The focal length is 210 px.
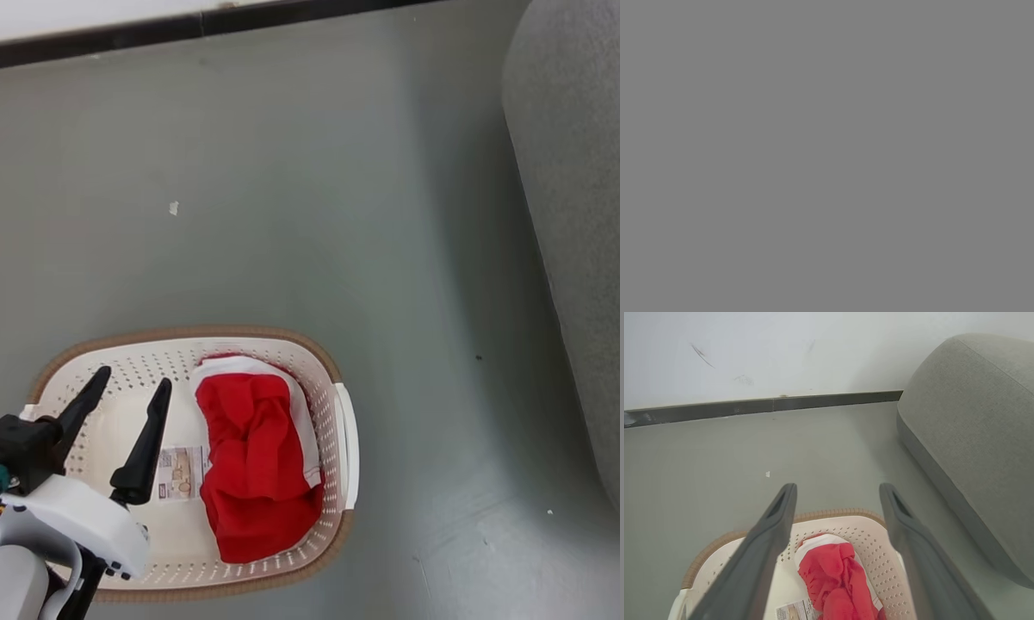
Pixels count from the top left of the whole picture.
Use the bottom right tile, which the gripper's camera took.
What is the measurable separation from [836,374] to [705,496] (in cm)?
49.0

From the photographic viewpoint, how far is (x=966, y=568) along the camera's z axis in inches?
18.23

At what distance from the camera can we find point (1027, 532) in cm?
33.7

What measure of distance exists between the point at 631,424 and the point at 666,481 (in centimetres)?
20.7

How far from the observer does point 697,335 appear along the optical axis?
442 millimetres

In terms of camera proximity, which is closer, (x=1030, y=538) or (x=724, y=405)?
(x=1030, y=538)

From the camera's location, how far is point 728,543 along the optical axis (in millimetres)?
277

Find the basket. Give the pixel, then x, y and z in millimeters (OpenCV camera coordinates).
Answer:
[881,555], at (85, 145, 340)

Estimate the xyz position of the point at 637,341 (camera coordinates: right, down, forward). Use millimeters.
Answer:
(-379, -247, 410)

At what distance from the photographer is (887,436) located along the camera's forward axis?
0.70 m

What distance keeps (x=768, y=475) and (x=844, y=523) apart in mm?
264

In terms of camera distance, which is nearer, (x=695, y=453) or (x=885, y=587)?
(x=885, y=587)

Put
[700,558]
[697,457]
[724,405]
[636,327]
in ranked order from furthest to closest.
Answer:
[724,405] → [697,457] → [636,327] → [700,558]

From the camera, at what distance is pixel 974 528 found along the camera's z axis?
455 millimetres

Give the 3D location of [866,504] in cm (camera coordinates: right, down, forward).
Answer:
(9.3, 9.6, 52.1)

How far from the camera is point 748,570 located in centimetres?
6.5

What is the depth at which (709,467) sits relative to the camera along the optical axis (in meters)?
0.51

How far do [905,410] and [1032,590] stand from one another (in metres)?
0.54
